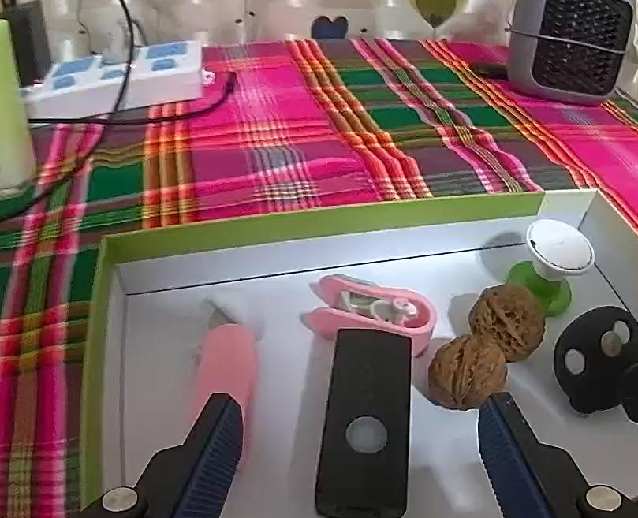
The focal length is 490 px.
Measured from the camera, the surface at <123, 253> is 19.0 cm away.
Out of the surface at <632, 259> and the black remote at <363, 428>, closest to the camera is the black remote at <363, 428>.
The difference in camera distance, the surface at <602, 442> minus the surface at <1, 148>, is -8.1 cm.
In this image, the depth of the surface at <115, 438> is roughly 14.7 cm.
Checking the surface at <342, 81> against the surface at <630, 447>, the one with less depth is the surface at <630, 447>.
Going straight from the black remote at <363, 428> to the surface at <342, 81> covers 31.5 cm.
